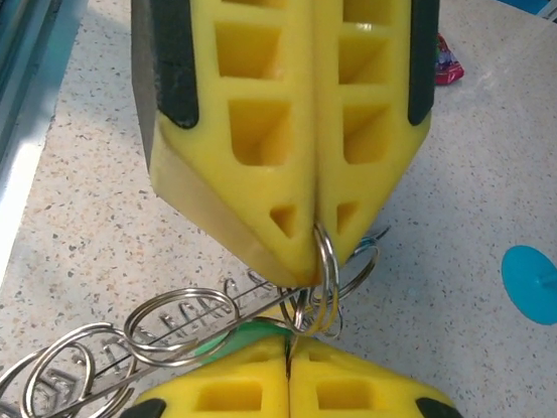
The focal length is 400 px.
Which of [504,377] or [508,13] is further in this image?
[508,13]

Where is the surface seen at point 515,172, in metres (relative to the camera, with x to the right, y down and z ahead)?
(0.257, -0.039, 0.423)

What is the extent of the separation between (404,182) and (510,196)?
13.2cm

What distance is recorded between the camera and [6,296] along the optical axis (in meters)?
0.22

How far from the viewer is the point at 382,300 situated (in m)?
0.30

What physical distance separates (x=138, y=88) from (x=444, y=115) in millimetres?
415

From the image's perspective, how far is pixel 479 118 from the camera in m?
0.44

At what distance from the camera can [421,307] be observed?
1.021ft

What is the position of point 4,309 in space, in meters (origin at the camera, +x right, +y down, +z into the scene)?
(-0.153, 0.056, 0.220)

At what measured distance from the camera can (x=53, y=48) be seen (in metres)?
0.31

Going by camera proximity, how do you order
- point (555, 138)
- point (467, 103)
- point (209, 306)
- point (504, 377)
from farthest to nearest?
point (555, 138) → point (467, 103) → point (504, 377) → point (209, 306)

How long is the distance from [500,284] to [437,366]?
109 millimetres

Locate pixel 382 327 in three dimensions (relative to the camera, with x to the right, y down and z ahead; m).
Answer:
(0.077, 0.089, 0.292)

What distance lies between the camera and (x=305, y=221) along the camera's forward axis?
68mm

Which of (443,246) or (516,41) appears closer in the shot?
(443,246)

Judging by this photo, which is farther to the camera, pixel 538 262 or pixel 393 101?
pixel 538 262

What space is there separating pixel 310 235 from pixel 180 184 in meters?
0.02

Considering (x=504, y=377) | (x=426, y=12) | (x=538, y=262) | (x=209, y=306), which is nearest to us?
(x=426, y=12)

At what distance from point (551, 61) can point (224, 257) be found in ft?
1.88

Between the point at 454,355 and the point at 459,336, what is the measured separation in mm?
16

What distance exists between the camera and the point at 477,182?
0.40m

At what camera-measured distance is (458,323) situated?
0.32 m

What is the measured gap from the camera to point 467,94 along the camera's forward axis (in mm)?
455
